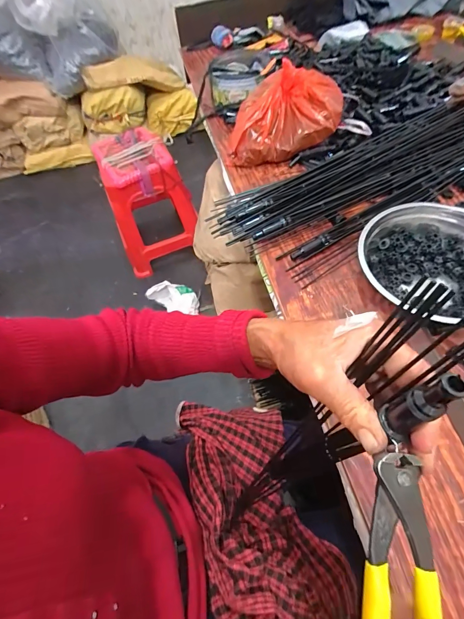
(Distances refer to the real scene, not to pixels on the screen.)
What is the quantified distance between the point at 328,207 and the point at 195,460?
51.2 centimetres

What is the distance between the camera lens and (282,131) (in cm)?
70.5

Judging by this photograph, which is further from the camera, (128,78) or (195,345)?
(128,78)

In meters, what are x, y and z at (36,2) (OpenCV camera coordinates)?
(-1.040, -1.635, 1.690)

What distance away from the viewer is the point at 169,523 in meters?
0.412

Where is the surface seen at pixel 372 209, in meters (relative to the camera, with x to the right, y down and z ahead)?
(0.263, -0.188, 0.594)

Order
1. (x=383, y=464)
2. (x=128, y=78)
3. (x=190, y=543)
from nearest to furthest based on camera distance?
(x=383, y=464) → (x=190, y=543) → (x=128, y=78)

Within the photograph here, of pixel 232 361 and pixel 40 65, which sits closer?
pixel 232 361

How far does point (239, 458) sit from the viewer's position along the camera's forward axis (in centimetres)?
54.1

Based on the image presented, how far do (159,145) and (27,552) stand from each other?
1408 mm

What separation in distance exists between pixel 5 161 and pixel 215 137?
2009mm

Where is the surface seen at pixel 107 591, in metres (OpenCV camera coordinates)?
(-0.097, 0.220, 0.248)

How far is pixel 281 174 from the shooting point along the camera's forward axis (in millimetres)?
716

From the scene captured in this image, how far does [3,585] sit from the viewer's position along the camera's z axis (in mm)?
180

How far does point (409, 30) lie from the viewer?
3.391 feet

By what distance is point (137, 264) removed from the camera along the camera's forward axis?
5.133 feet

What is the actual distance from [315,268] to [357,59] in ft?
2.451

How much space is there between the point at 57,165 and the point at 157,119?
75.5cm

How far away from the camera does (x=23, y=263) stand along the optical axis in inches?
73.88

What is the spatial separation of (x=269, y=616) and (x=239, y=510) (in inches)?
5.11

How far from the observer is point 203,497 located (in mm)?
488

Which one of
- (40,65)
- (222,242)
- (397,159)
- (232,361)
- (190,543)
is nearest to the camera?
(232,361)

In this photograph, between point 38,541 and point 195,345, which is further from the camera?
point 195,345
